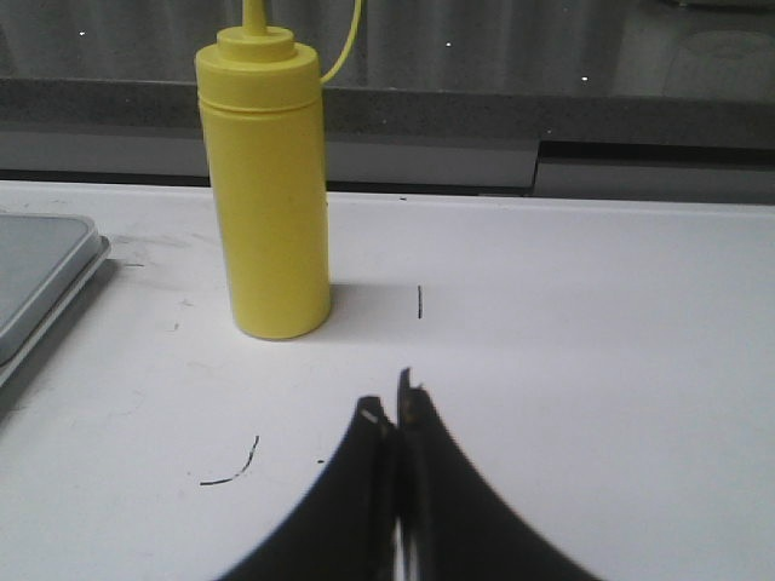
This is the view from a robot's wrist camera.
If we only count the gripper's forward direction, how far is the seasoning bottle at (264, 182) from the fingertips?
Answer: 20.4 centimeters more.
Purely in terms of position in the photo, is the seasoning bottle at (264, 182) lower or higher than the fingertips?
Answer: In the photo, the seasoning bottle at (264, 182) appears higher than the fingertips.
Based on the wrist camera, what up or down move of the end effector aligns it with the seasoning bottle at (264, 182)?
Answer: You need 0.9 centimeters up.
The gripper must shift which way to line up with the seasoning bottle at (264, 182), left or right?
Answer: Going by the photo, left.
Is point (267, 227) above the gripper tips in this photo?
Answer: Yes.
